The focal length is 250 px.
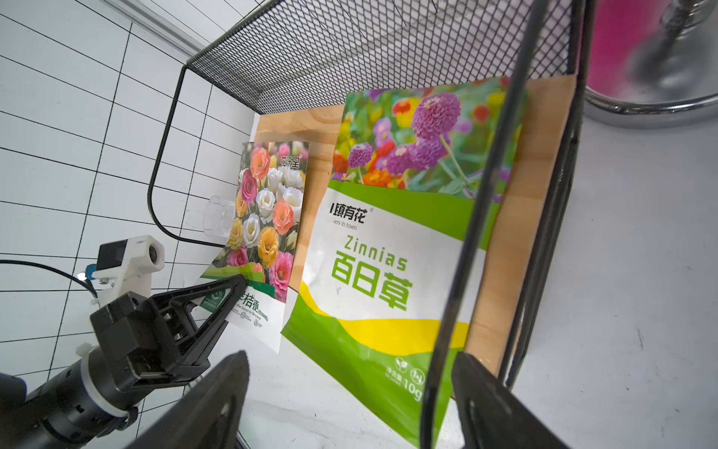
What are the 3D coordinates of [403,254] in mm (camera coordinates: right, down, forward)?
(29, 15, 139)

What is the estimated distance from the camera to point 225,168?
2.296 feet

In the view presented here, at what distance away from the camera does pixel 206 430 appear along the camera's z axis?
7.0cm

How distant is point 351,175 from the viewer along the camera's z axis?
0.576ft

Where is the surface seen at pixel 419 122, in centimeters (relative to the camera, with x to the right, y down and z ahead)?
(4.0, -5.6, 14.9)

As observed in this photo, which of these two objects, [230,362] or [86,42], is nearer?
[230,362]

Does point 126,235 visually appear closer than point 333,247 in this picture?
No

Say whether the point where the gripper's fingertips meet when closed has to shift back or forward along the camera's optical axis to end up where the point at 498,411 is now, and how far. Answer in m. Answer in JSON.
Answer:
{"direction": "back", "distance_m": 0.026}

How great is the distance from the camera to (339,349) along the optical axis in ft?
0.509

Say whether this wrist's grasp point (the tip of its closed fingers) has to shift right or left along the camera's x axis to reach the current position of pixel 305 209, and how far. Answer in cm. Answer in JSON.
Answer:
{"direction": "left", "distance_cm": 3.9}

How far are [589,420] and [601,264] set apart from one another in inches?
4.66

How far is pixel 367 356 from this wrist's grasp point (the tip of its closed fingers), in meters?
0.052

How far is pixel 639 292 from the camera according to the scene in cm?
19.8

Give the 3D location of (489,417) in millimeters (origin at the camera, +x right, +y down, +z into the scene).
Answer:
(40, 52, 73)

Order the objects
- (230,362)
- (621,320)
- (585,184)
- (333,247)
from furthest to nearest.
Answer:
(585,184) → (621,320) → (333,247) → (230,362)

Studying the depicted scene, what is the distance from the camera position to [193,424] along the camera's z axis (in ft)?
0.209

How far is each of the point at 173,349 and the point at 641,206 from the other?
1.269ft

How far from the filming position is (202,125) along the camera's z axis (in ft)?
2.114

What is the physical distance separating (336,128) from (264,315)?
0.156 metres

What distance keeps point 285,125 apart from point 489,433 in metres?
0.262

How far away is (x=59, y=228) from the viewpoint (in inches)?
18.59

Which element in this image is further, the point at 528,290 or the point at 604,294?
the point at 604,294

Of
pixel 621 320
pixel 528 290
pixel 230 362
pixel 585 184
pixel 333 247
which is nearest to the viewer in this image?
pixel 230 362

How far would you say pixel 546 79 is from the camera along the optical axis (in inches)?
4.65

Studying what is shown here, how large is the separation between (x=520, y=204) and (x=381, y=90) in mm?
116

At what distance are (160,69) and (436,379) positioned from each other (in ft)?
2.503

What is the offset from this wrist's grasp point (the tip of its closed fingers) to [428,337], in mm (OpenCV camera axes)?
(38, 1, 29)
